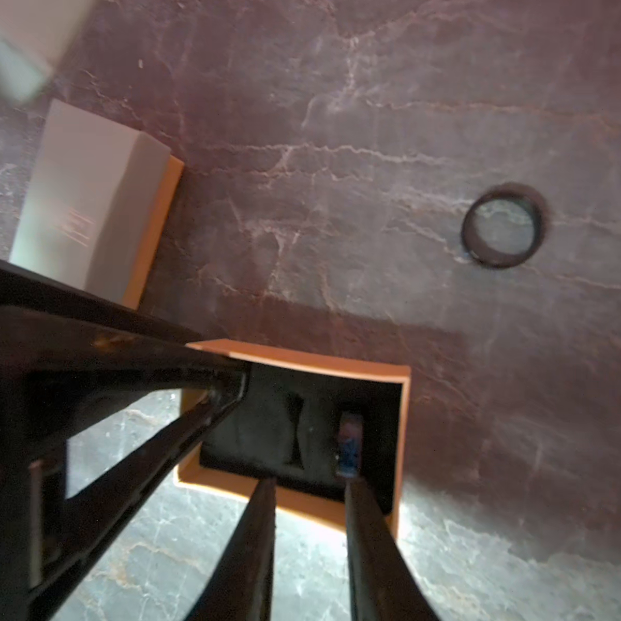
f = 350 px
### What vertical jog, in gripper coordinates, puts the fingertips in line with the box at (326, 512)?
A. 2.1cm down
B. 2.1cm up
A

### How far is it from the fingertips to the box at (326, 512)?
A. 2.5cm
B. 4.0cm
A

